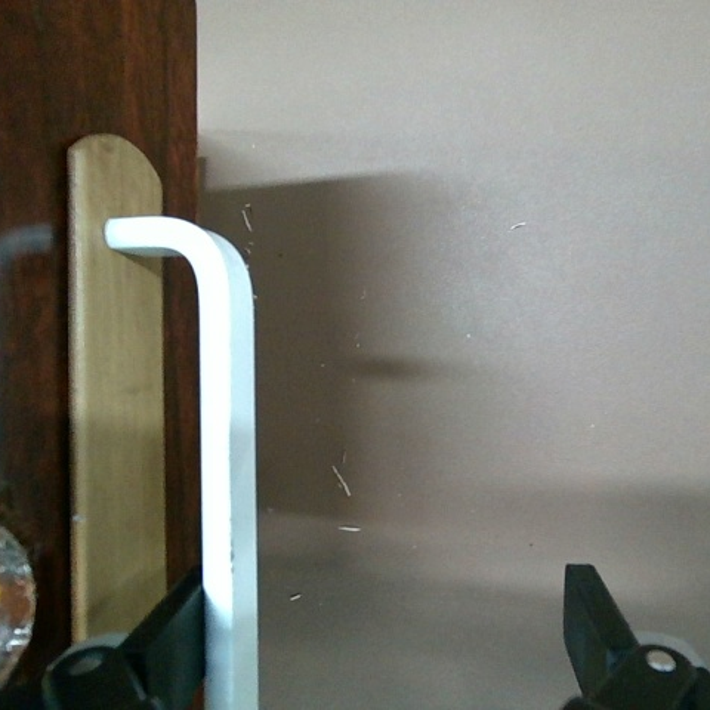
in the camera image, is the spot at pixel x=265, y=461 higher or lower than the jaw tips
higher
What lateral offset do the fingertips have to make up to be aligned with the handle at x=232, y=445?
left by 1.3in
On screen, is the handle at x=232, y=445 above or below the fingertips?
above
